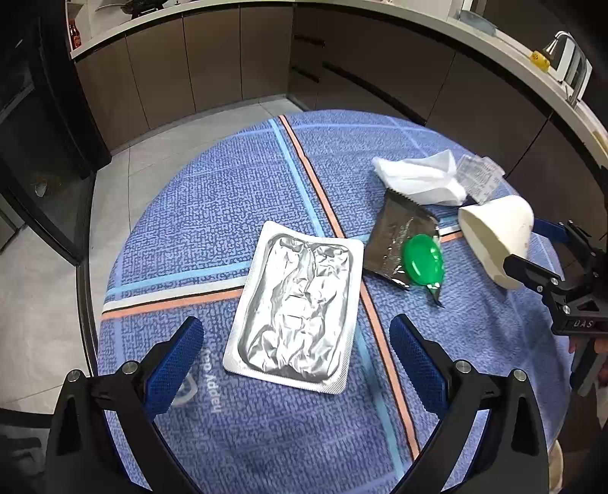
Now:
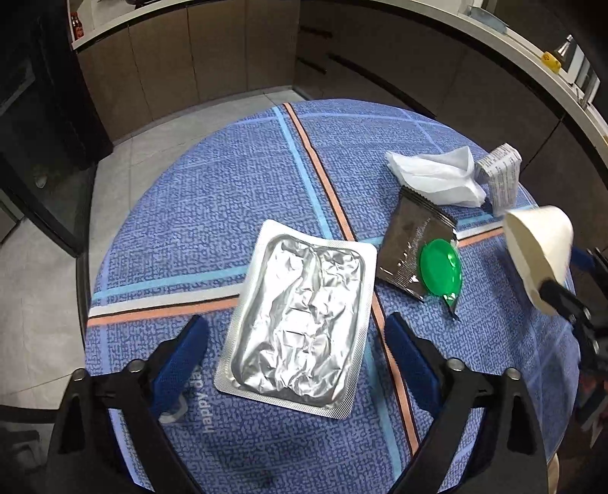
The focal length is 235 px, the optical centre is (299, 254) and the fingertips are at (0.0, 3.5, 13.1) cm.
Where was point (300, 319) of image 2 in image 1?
[298, 304]
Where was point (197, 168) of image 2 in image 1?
[202, 176]
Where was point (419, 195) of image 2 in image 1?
[403, 197]
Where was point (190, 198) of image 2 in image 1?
[197, 204]
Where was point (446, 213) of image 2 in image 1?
[429, 212]
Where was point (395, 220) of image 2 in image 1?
[380, 219]
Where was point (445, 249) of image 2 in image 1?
[428, 243]
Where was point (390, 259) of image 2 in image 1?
[376, 253]
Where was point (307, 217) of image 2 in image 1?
[301, 218]
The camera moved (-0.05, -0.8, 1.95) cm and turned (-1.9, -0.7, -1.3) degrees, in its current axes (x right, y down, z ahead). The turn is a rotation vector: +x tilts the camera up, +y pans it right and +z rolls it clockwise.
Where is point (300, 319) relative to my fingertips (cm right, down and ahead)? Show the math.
In image 1: (298, 304)
Lens distortion: small
Without the rotation = (298, 304) rotated by (1.9, 0.7, 1.3) degrees = (300, 296)
Shift in y = 296 - 319 = -23 px
Pixels from centre = 296 - 254 = 42 px
Depth = (focal length * move down - pixels from centre * move ahead) / shift = (235 * (-0.8) - 42 * 1.95) / (-23) = (-188 - 81.9) / (-23) = -269.9 / (-23) = 11.7 cm
Right of the camera = (x - centre x) * depth / focal length = (300 - 299) * 11.7 / 235 = 0.0 cm
Down from the camera = (y - centre y) * depth / focal length = (319 - 254) * 11.7 / 235 = 3.2 cm
Offset = (right, down, depth) - fingertips = (0.0, 3.2, 11.7) - (0.0, 3.5, 13.1) = (0.0, -0.3, -1.4) cm
Between the fingers? yes
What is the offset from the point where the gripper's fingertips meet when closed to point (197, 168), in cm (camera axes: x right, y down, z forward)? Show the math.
In image 1: (202, 176)
Lens distortion: too large to triangulate
Estimated depth: about 16.5 cm
Right of the camera: about -8.1 cm
Down from the camera: about -6.9 cm
Offset = (right, down, depth) - fingertips = (-8.1, -6.9, 16.5) - (0.0, 3.5, 13.1) = (-8.1, -10.4, 3.4) cm
Between the fingers? no
